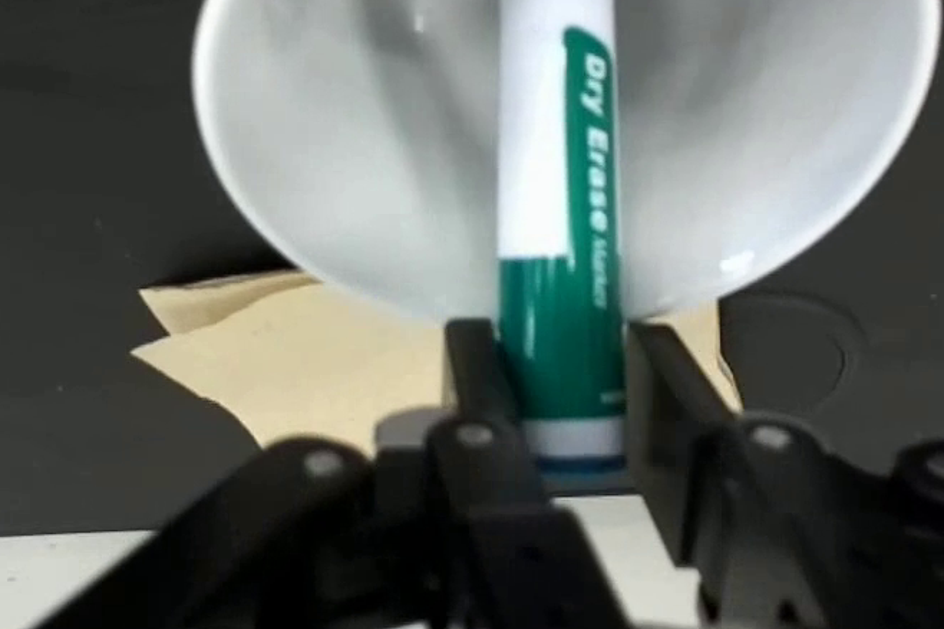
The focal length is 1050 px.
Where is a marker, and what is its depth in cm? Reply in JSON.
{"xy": [555, 115], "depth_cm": 15.3}
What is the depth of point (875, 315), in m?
0.297
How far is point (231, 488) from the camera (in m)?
0.116
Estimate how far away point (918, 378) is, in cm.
31.7
